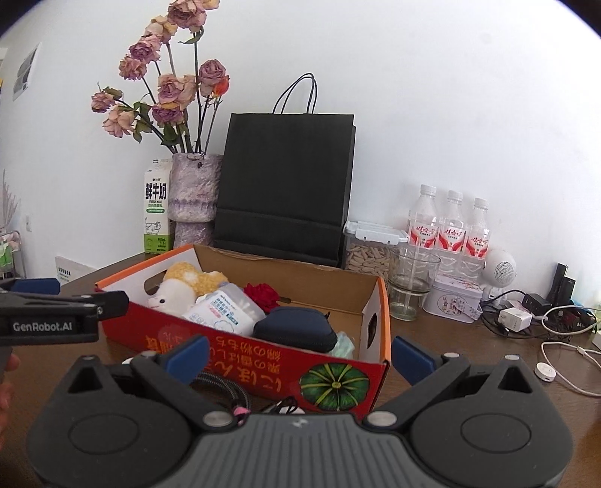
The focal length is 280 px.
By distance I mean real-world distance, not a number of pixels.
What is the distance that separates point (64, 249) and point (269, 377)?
47.74 inches

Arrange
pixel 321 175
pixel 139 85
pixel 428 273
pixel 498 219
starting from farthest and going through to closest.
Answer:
pixel 139 85 → pixel 498 219 → pixel 321 175 → pixel 428 273

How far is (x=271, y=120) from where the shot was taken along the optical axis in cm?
47.2

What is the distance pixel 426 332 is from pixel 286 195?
13.26 inches

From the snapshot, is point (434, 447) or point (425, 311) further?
point (425, 311)

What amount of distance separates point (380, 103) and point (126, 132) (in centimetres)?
55.0

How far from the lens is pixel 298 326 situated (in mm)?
233

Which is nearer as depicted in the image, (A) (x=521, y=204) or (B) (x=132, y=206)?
(A) (x=521, y=204)

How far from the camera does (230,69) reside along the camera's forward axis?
1.787 ft

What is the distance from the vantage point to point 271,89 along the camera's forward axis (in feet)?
1.781

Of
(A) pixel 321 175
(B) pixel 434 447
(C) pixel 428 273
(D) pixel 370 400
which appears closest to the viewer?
(B) pixel 434 447

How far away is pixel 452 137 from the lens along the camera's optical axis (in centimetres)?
48.2

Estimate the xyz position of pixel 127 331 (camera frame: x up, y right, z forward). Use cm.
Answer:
(-6.8, -19.7, 26.6)

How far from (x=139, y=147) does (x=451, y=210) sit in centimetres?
83.1

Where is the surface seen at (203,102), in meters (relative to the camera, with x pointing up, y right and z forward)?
(0.338, -0.196, 0.462)

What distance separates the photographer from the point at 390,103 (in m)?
0.495

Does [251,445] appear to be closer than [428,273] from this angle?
Yes

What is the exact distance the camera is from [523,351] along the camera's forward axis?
346 millimetres

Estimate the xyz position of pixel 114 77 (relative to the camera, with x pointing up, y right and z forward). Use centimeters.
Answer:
(66.1, -63.8, 61.5)

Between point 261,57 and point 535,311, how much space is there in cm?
87.2

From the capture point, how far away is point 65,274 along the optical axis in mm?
919

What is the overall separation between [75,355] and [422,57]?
0.811 meters

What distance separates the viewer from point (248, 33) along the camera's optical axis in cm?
50.5
